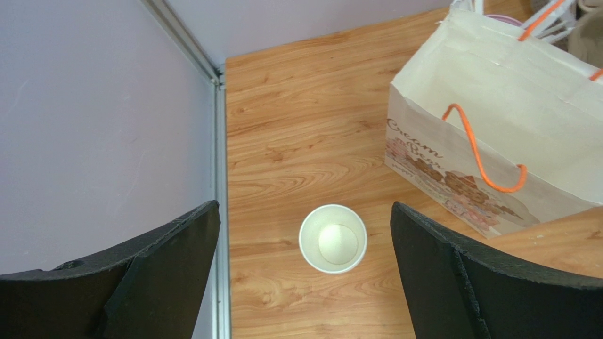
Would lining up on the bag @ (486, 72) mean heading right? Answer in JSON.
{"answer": true}
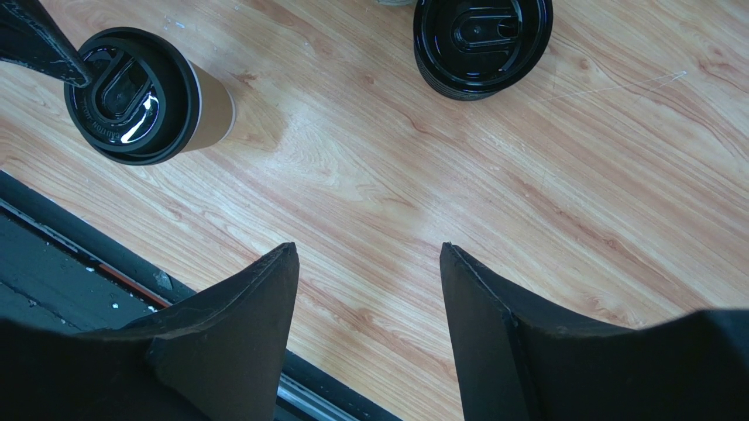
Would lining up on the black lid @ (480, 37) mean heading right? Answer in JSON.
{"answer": true}
